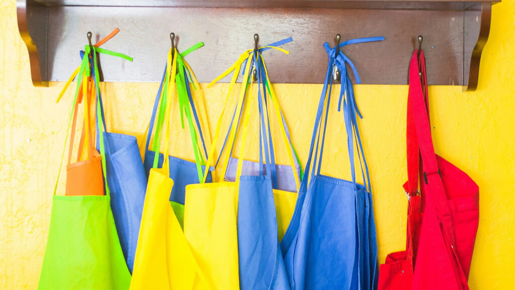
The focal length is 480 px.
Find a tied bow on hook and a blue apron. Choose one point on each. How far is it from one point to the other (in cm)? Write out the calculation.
Tied bow on hook: at (344, 74), depth ≈ 151.8 cm
Blue apron: at (260, 213), depth ≈ 145.7 cm
Gap in the image plane ≈ 50.7 cm
Depth gap = 151.8 − 145.7 = 6.1 cm
Straight-line distance = √(gap in the image plane² + depth gap²) = √(50.7² + 6.1²) = 51.1 cm
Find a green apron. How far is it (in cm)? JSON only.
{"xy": [83, 229], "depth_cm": 138.3}
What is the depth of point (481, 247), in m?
1.603
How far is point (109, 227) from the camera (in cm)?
144.3
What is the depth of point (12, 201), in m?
1.537
